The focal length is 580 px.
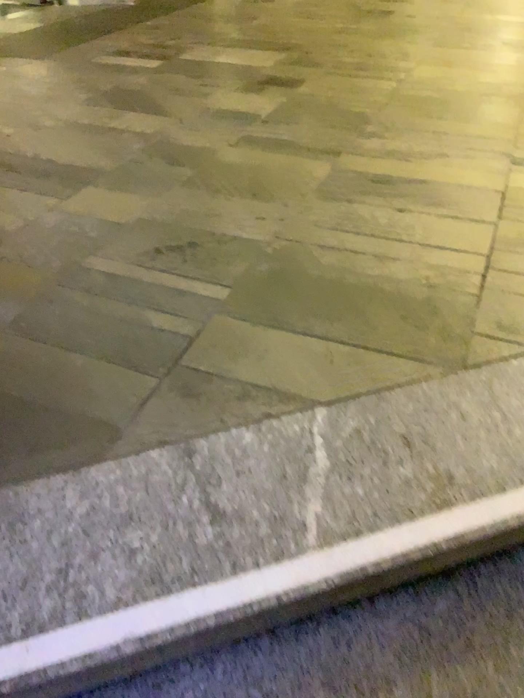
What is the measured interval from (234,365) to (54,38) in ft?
12.5

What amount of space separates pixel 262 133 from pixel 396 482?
72.9 inches

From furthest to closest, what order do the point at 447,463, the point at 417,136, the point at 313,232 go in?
the point at 417,136, the point at 313,232, the point at 447,463

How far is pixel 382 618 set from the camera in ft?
3.32

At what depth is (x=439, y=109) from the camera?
274cm

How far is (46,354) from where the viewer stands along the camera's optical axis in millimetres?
1348

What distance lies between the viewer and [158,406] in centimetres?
121

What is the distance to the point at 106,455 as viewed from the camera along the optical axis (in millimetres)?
1111

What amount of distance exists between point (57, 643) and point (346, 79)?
10.0 feet

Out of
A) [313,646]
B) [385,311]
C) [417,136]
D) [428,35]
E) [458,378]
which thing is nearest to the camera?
[313,646]

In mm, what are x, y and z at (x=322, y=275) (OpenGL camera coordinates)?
(166, 180, -1585)

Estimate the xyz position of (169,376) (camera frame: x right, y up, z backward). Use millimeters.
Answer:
(-202, -77, -1285)

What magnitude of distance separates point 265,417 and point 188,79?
257cm

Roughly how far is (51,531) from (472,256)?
130 centimetres

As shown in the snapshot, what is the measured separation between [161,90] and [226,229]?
1.60 metres

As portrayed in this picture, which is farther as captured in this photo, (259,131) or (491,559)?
(259,131)

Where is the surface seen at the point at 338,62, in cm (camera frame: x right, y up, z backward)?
(45, 164, -342)

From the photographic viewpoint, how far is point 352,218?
6.07 ft

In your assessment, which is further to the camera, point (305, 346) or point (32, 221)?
point (32, 221)

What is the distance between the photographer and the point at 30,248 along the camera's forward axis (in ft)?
5.72

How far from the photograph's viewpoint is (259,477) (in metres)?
1.07

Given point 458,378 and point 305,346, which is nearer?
point 458,378

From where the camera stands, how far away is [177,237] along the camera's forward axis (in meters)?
1.76
